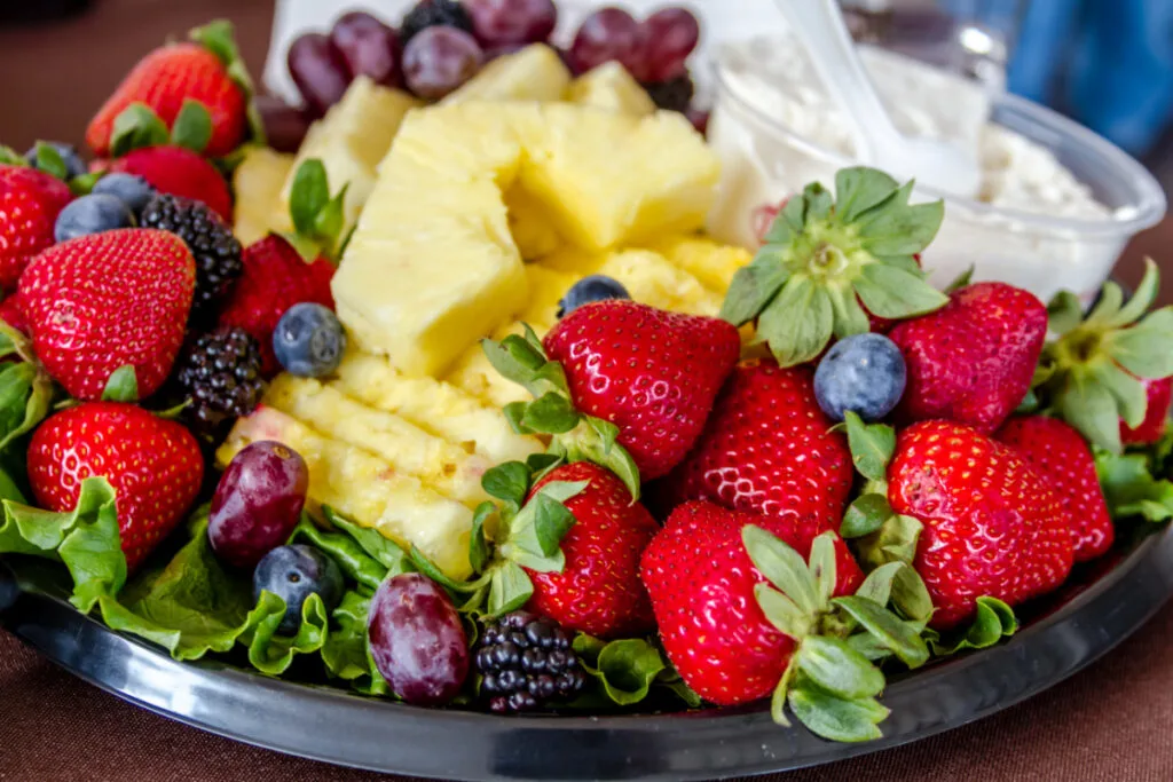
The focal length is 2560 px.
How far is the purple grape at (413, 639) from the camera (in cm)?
46.5
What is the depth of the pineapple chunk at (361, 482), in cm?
50.1
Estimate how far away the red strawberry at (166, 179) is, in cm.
56.6
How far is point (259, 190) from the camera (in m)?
0.59
